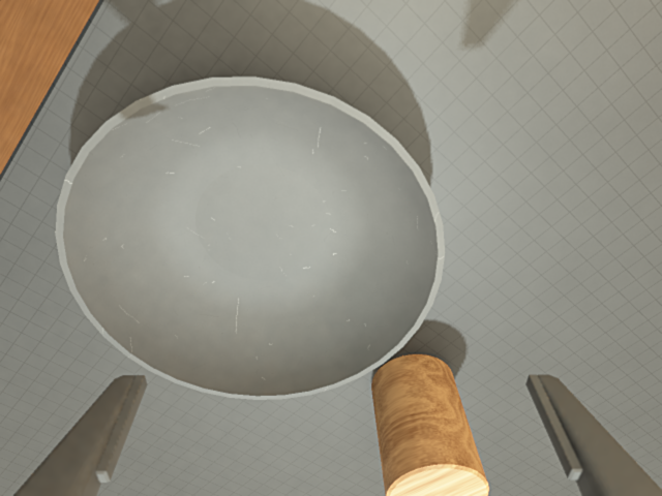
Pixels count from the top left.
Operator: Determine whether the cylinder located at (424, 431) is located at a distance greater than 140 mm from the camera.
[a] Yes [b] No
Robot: [a]
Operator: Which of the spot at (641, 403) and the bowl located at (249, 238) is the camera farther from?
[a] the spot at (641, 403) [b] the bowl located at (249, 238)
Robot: [a]
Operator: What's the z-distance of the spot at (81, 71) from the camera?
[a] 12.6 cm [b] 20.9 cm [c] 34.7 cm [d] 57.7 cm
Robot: [b]
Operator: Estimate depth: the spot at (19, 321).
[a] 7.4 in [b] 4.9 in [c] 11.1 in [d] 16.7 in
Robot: [c]
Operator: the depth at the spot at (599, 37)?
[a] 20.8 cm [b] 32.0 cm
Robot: [a]
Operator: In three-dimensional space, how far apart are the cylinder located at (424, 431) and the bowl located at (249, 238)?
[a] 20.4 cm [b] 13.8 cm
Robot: [b]
